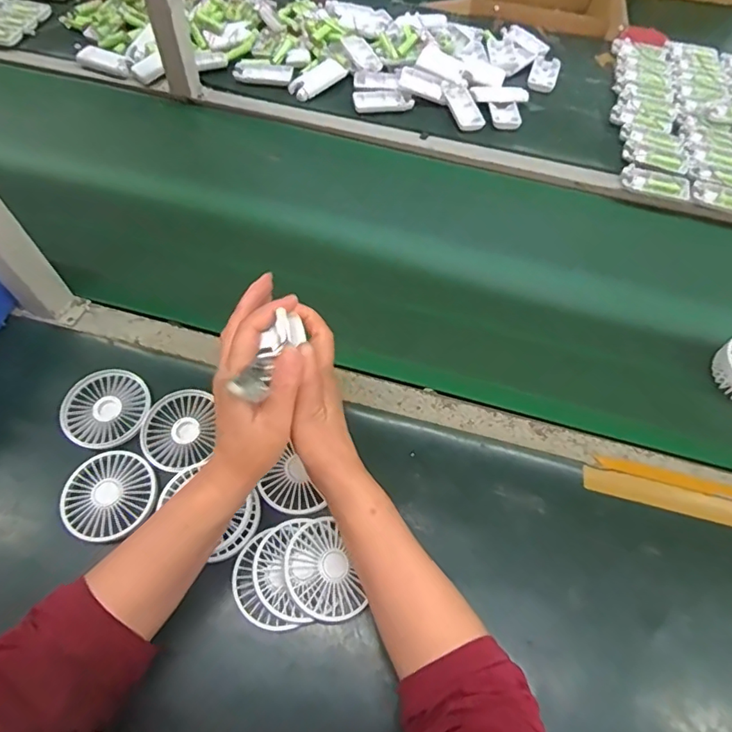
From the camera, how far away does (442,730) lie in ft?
1.121

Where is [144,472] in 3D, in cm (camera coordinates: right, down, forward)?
(-22.6, 10.8, 51.6)

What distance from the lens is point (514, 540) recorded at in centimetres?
49.5

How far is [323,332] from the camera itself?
437 millimetres

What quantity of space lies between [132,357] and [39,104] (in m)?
0.563

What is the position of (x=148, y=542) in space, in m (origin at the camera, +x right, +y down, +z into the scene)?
(-0.170, 0.138, 0.395)

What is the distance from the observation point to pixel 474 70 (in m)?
0.862

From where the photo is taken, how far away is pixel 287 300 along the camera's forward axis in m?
0.399

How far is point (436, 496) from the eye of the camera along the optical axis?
1.707 ft

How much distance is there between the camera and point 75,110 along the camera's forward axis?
2.735 feet

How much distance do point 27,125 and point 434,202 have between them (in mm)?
670

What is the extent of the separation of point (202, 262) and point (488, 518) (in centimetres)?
48.4

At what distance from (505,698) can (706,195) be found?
736 millimetres

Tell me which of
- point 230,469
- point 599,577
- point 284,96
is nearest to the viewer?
point 230,469

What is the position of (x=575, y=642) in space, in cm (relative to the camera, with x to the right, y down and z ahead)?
(18.7, 24.7, 45.2)

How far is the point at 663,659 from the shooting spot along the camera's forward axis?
446 millimetres

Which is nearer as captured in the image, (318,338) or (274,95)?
(318,338)

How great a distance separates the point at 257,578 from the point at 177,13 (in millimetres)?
776

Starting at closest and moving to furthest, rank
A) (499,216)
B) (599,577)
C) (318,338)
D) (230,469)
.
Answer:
(230,469)
(318,338)
(599,577)
(499,216)

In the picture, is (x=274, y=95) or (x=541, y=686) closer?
(x=541, y=686)

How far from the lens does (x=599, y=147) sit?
79.5 cm

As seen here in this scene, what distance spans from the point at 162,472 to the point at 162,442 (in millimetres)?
33
